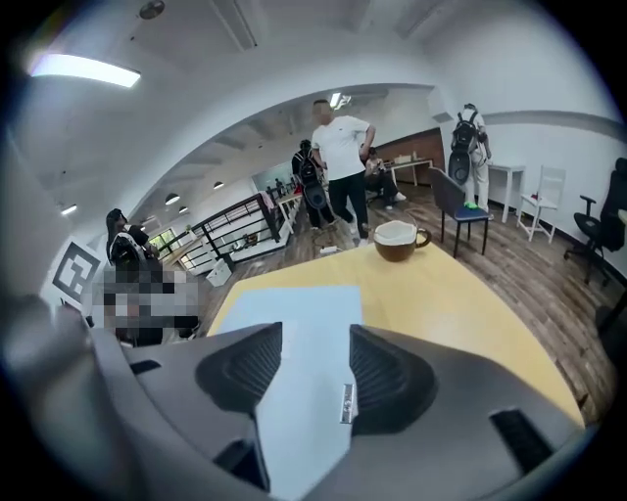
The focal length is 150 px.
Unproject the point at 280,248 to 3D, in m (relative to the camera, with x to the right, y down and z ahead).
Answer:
(-0.627, -0.066, 2.583)

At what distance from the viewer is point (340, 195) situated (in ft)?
5.329

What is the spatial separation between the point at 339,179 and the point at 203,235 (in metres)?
2.636

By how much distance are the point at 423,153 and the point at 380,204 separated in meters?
2.032

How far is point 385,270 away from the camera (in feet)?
1.046

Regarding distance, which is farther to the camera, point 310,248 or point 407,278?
point 310,248

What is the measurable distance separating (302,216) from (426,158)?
3.782 metres

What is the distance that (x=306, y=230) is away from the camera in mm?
3033

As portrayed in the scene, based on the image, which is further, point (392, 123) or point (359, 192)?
point (392, 123)

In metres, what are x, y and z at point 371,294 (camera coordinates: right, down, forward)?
(0.112, 0.085, 0.280)

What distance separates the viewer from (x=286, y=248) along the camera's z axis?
8.367 feet

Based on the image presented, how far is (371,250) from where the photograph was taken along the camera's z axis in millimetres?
396

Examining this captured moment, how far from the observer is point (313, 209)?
8.846 ft

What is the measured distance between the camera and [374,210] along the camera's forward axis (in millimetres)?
2844

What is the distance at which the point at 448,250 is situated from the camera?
125.2 centimetres

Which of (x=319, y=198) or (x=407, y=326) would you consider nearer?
(x=407, y=326)

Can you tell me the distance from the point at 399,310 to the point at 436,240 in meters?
1.801

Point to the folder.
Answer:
[293,299]
